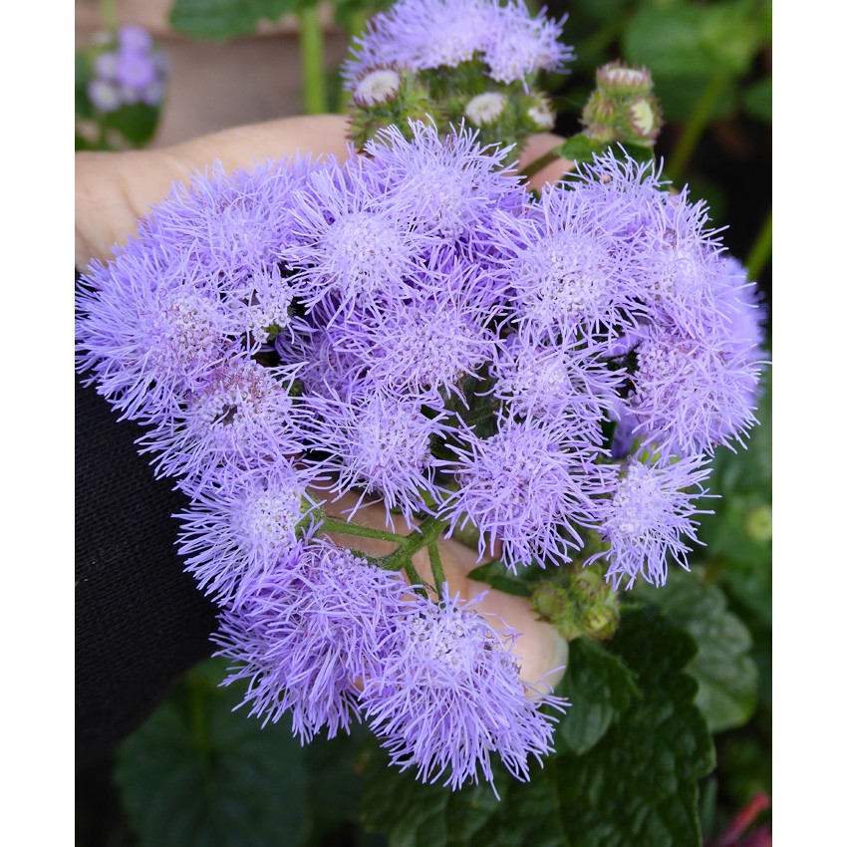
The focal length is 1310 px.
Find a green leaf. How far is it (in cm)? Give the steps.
Position in the image: (714, 649)
Endpoints: (679, 571), (744, 722)
Size in pixels = sqrt((744 - 679)^2 + (722 - 571)^2) = 164 px
Physical size ≈ 2.7 cm
Distance from the camera = focal length * physical size / size in pixels = 1310 * 2.7 / 164 = 21.6 cm
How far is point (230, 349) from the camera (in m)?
0.15
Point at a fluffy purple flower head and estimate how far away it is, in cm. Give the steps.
Position in the image: (455, 697)
Endpoints: (398, 625), (527, 776)
Size in pixels = sqrt((527 - 398)^2 + (776 - 625)^2) = 199 px
Physical size ≈ 2.3 cm
Distance from the camera = focal length * physical size / size in pixels = 1310 * 2.3 / 199 = 15.1 cm
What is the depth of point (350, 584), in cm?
14.6
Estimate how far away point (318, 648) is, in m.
0.15
